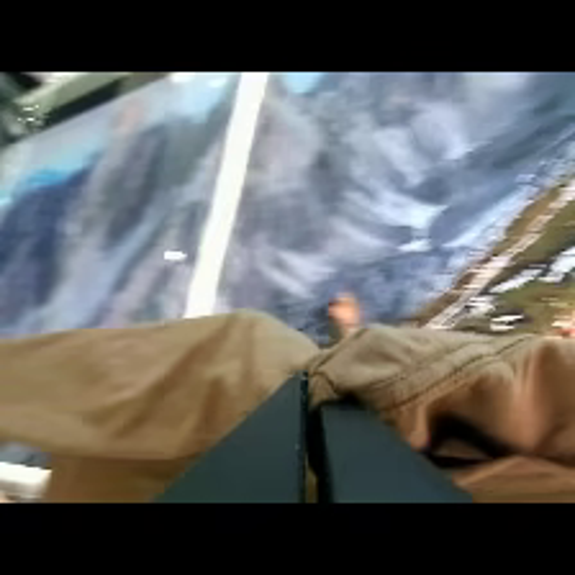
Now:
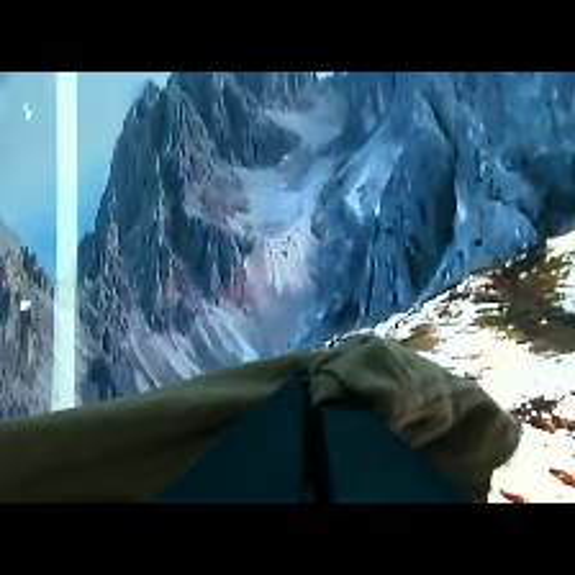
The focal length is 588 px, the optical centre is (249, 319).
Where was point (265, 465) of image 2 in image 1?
on the gripper
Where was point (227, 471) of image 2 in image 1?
on the gripper
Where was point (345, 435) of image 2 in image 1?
on the gripper
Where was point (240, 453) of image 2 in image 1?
on the gripper
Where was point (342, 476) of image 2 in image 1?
on the gripper
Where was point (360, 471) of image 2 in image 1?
on the gripper
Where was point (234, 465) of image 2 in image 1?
on the gripper
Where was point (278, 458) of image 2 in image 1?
on the gripper
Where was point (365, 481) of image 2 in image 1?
on the gripper
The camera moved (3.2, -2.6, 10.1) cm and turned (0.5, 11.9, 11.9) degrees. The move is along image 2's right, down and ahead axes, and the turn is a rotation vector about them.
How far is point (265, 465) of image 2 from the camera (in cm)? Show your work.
Same point in image 1: it moves with the camera, so can't triangulate
Estimated depth ≈ 10.9 cm
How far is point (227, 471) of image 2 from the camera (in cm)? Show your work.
Same point in image 1: it moves with the camera, so can't triangulate
Estimated depth ≈ 10.8 cm
